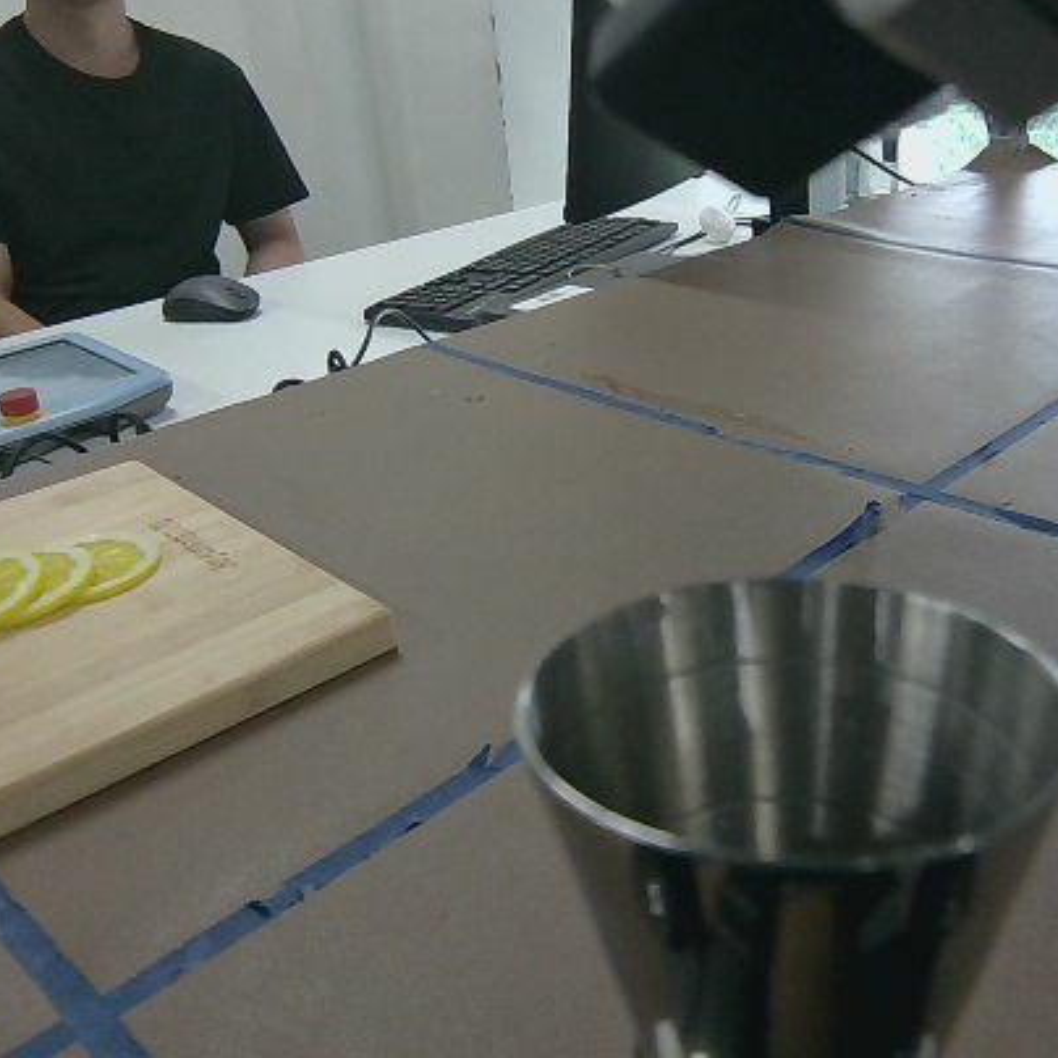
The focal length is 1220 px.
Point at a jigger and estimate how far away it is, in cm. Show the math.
Position in the image: (708, 731)
Edges: (553, 819), (1046, 819)
Size in pixels = 1046 - 553 = 493 px
Actual size ≈ 6.9 cm
Depth = focal length × actual size / size in pixels = 1220 × 6.9 / 493 = 17.1 cm
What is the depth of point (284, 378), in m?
1.104
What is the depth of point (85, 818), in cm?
38.8
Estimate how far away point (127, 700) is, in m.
0.417
